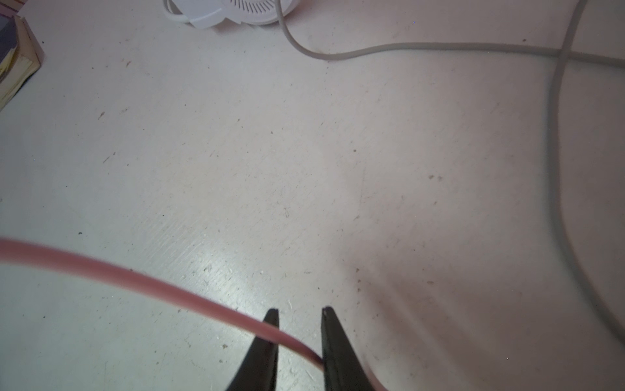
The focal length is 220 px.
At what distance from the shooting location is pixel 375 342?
0.135 m

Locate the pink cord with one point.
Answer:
(135, 281)

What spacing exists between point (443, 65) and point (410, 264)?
136 mm

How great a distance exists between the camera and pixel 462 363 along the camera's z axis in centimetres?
12.2

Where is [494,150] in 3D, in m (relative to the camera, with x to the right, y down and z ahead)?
(0.125, -0.027, 0.140)

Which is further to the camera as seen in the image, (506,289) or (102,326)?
(102,326)

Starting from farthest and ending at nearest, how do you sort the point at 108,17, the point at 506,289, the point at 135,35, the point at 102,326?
the point at 108,17
the point at 135,35
the point at 102,326
the point at 506,289

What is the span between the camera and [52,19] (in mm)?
327

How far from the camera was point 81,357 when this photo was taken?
0.189 metres

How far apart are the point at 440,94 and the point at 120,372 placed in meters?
0.318

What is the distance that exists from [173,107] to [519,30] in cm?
28.9

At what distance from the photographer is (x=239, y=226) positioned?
176 millimetres

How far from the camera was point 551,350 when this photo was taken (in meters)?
0.114

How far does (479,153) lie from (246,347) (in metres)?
0.199

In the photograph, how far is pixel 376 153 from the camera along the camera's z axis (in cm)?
15.9

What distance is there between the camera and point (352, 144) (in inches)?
6.51

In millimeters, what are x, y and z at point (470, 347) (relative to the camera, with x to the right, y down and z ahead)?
(96, 81, 123)

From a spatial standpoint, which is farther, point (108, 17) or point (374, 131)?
point (108, 17)
